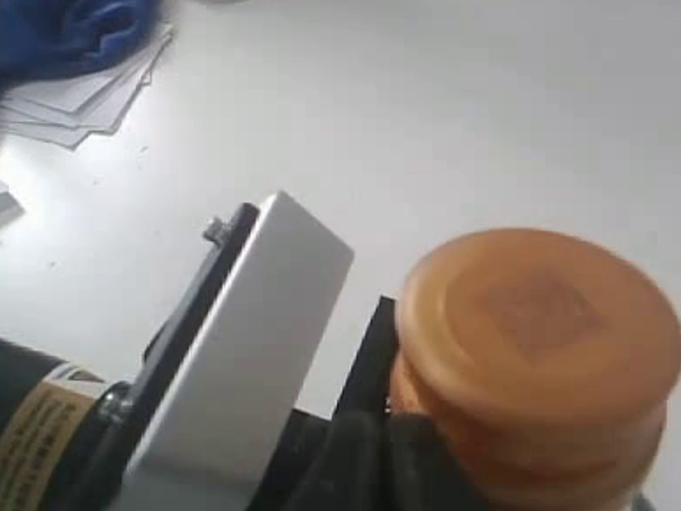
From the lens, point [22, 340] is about 17.3 inches away.
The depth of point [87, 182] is 20.3 inches.
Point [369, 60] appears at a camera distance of 22.3 inches.
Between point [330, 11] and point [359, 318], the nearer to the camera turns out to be point [359, 318].
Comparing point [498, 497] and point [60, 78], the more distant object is point [60, 78].
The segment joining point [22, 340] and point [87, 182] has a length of 4.5 inches.
